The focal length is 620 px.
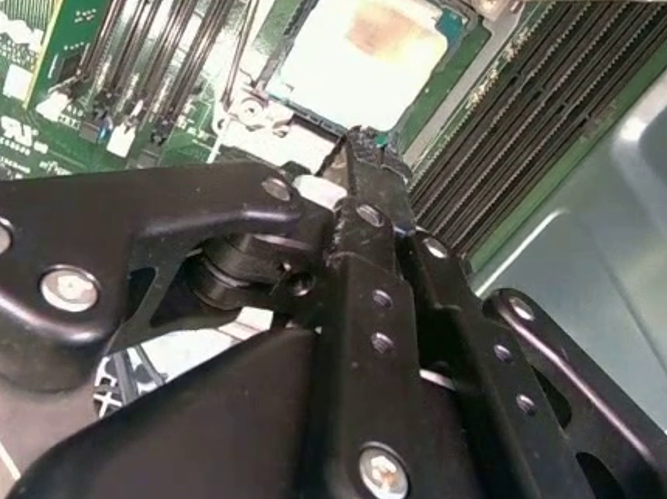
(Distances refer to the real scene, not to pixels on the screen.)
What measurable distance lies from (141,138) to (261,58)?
48mm

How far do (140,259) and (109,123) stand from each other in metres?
0.13

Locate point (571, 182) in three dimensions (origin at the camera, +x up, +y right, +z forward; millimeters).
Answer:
(25, 87, 226)

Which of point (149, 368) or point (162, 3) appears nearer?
point (162, 3)

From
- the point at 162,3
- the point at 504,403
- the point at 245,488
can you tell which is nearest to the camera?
the point at 245,488

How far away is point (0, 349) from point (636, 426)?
95 millimetres

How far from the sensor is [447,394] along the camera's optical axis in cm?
9.3

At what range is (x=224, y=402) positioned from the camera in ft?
0.23

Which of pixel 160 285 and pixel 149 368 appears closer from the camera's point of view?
pixel 160 285

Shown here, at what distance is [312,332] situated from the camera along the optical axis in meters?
0.09

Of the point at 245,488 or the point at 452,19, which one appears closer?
the point at 245,488

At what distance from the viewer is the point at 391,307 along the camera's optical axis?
93 millimetres

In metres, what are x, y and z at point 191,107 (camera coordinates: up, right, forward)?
(0.049, -0.049, 0.210)

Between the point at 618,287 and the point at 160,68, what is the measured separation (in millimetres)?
161

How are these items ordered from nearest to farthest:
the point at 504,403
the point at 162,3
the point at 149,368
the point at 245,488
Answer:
1. the point at 245,488
2. the point at 504,403
3. the point at 162,3
4. the point at 149,368

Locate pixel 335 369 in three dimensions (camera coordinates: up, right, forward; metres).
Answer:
(-0.014, 0.000, 0.075)

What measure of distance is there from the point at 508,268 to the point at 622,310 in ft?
0.21

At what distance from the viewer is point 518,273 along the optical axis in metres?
0.24

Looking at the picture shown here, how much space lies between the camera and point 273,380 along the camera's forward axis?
0.252ft

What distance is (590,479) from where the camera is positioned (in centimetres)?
10.3

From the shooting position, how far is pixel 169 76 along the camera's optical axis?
20.2cm

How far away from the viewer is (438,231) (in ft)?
0.79

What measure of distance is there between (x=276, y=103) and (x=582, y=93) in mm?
103
